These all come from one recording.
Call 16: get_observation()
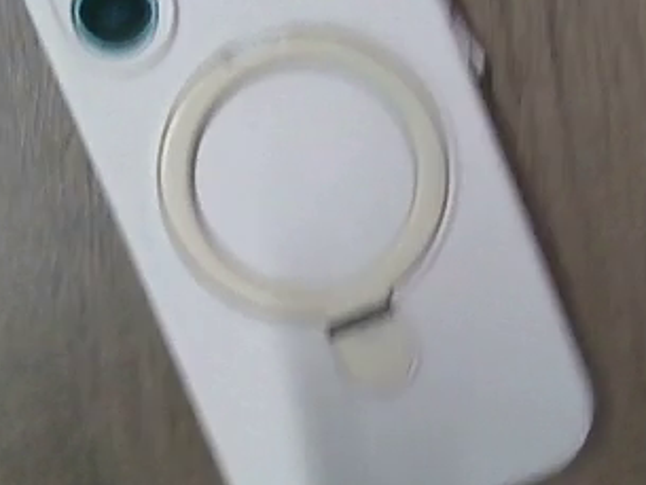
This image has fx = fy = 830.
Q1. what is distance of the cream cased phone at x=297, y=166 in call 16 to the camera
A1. 6.3 inches

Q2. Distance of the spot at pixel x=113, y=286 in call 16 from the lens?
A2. 6.9 inches

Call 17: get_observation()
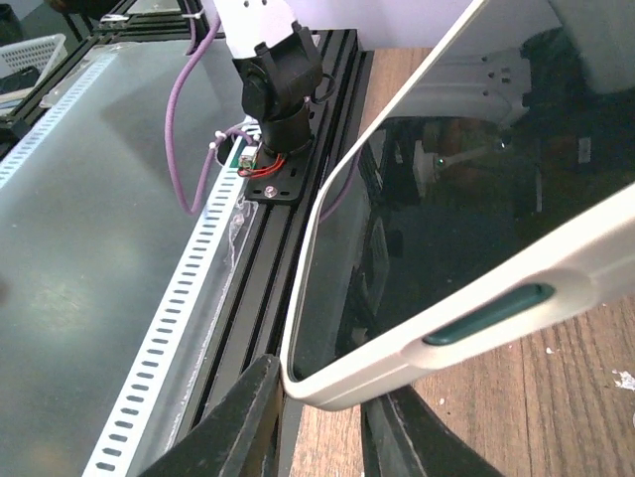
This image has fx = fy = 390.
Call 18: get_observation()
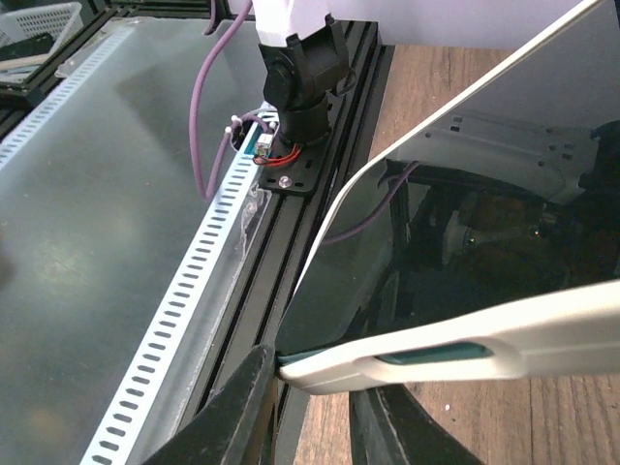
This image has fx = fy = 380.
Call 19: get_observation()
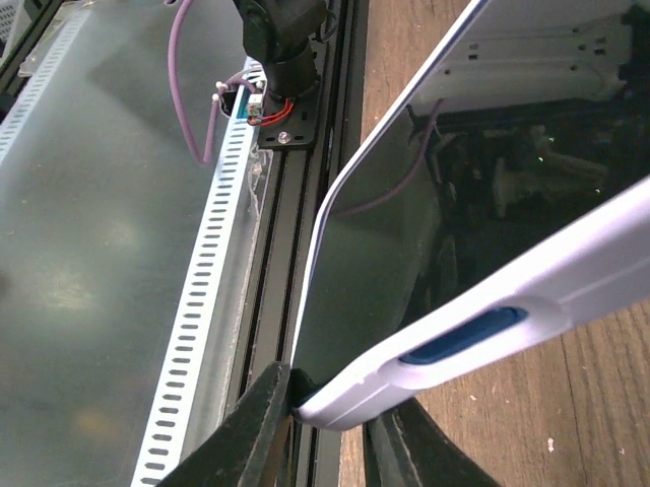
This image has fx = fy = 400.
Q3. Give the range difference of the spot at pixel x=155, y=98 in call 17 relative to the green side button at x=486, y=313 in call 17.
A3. 23.2 inches

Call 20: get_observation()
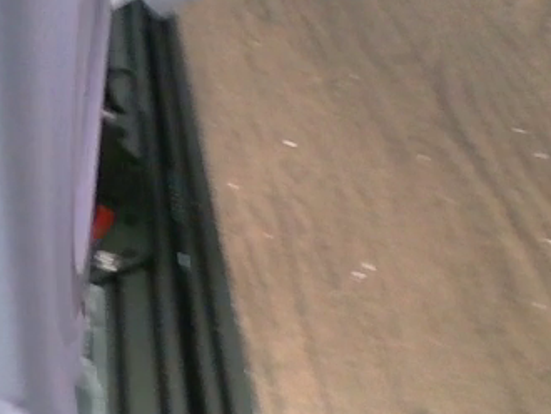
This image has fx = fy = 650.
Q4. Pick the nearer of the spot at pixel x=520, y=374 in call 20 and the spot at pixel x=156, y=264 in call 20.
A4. The spot at pixel x=520, y=374 in call 20

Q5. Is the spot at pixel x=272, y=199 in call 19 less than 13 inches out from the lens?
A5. No

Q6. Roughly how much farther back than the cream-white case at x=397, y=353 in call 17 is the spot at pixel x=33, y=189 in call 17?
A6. 19.4 inches

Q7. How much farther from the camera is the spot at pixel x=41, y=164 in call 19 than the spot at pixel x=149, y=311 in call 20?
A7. 3.1 inches

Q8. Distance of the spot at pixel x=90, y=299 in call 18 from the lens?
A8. 15.7 inches

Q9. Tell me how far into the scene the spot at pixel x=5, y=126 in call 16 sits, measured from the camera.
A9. 6.8 inches

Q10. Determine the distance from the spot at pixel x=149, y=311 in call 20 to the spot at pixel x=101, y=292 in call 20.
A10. 2.0 inches

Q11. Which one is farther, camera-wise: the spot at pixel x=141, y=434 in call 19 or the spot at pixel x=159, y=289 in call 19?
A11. The spot at pixel x=159, y=289 in call 19

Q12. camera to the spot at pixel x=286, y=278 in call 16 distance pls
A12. 6.4 inches

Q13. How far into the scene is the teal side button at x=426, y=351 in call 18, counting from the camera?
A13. 2.2 inches

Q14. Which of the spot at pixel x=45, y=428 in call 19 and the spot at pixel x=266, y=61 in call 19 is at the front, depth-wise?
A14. The spot at pixel x=45, y=428 in call 19

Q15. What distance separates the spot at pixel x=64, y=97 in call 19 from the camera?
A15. 23.6 inches

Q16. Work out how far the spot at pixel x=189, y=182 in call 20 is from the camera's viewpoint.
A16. 20.9 inches

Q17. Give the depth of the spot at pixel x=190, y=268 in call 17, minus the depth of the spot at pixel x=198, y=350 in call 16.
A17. 10.4 inches

